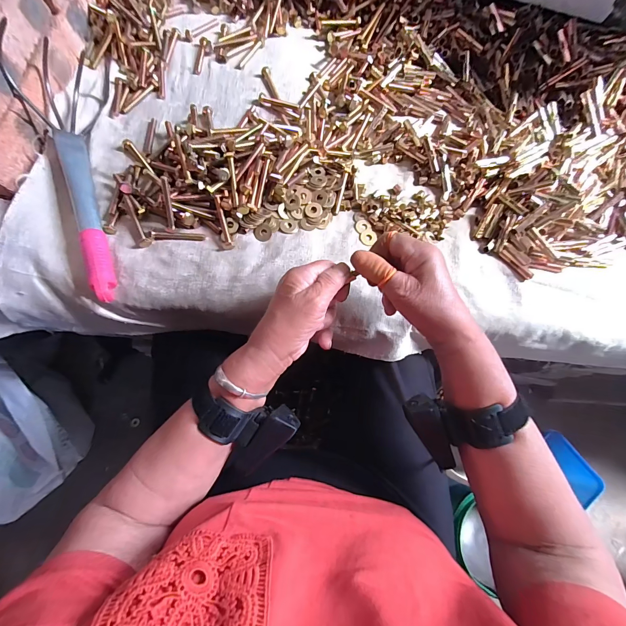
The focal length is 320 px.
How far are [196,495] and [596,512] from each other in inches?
38.41

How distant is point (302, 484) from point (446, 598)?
0.153 meters

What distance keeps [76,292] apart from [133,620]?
0.327m

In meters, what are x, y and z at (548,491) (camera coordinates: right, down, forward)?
(0.194, 0.147, 0.264)

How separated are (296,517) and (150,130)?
1.663 feet

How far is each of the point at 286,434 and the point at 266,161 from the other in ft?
1.032

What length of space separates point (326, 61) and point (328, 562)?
2.122 feet

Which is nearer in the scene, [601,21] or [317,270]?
[317,270]

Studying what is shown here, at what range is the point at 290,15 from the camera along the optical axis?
51.9 centimetres

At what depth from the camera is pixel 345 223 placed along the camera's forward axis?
0.422m

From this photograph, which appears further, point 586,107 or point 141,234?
point 586,107

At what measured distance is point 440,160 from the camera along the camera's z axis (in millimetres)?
428

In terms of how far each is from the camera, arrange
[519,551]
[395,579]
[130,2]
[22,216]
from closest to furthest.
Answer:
[395,579]
[519,551]
[22,216]
[130,2]

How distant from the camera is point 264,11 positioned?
1.682 ft

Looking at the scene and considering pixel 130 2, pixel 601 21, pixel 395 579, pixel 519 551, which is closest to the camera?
pixel 395 579

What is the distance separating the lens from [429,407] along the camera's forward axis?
11.89 inches

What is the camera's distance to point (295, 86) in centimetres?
48.8

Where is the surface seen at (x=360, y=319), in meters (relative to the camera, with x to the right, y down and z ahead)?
(0.058, 0.008, 0.393)

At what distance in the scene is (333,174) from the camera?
0.428m

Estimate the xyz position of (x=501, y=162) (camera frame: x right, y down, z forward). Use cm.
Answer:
(24.3, -19.5, 41.6)

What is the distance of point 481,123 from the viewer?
1.511ft

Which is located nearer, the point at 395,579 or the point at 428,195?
the point at 395,579

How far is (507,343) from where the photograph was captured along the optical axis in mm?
404
